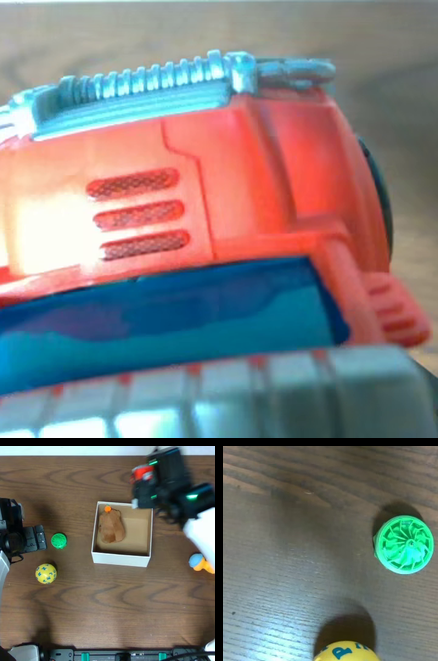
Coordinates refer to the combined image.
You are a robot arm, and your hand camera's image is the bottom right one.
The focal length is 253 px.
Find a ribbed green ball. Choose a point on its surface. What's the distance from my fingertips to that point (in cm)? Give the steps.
Where the fingertips would meet: pixel (326, 643), depth ≈ 9.5 cm
Ribbed green ball: pixel (404, 545), depth ≈ 22.0 cm
Ahead = object depth - fingertip depth = 22.0 - 9.5 = 12.5 cm
Right of the fingertips ≈ 6.7 cm
Down from the fingertips ≈ -4.2 cm
Total distance = sqrt(ahead^2 + right^2 + down^2) = sqrt(12.5^2 + 6.7^2 + (-4.2)^2) = 14.8 cm
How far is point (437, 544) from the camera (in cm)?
25.0
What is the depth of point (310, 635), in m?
0.244
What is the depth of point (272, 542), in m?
0.241
